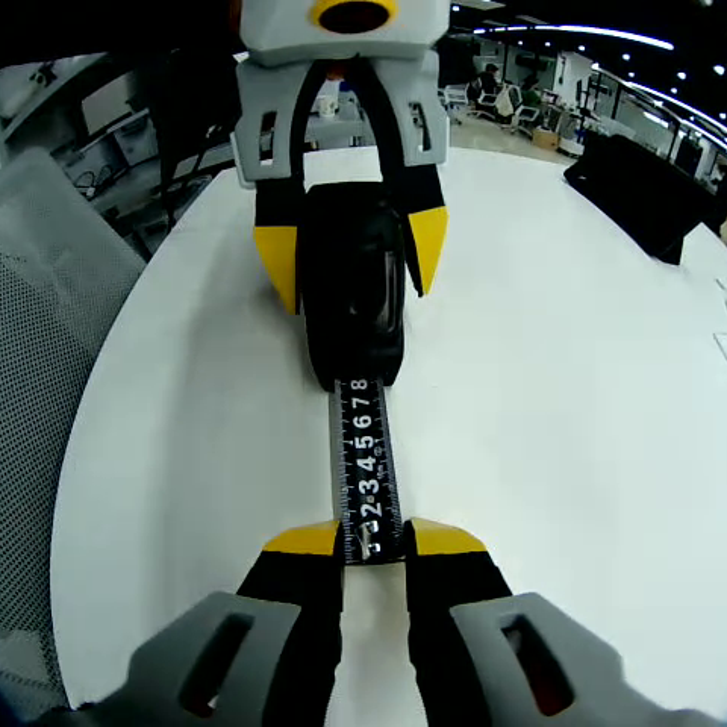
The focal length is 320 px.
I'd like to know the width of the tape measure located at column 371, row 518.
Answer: 0.023 m.
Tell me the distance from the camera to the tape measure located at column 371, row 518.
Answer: 0.116 m.
